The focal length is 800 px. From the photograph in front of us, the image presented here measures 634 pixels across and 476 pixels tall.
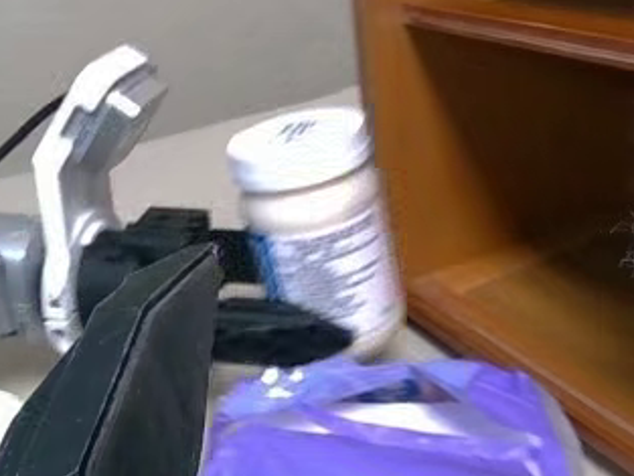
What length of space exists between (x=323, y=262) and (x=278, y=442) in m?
0.087

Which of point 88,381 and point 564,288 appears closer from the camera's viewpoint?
point 88,381

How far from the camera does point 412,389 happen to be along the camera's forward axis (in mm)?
261

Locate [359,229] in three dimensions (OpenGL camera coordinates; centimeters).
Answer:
(1.7, 0.4, -30.7)

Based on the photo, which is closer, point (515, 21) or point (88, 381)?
point (88, 381)

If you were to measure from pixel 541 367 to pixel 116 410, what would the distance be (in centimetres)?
25.9

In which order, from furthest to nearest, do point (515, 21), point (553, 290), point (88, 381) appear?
point (553, 290), point (515, 21), point (88, 381)

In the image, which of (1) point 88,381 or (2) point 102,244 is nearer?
(1) point 88,381

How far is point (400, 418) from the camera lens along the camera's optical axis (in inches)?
9.58

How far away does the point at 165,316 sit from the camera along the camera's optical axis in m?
0.092

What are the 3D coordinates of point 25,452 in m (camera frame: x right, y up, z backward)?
(-0.026, -0.019, -0.072)

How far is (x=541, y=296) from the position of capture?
0.382 metres

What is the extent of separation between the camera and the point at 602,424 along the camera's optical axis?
28.5cm

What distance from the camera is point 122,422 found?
7.6 centimetres

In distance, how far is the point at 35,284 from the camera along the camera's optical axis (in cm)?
31.8

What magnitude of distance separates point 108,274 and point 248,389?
0.272ft

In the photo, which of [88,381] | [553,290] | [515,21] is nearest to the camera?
[88,381]

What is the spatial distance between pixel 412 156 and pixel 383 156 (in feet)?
0.053

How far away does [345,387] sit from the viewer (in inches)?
10.08

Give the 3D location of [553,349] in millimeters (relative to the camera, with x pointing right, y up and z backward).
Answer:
(100, -46, -337)

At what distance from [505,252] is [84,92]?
0.223 meters

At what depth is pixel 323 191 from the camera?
296 mm

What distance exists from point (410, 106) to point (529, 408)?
0.149 meters
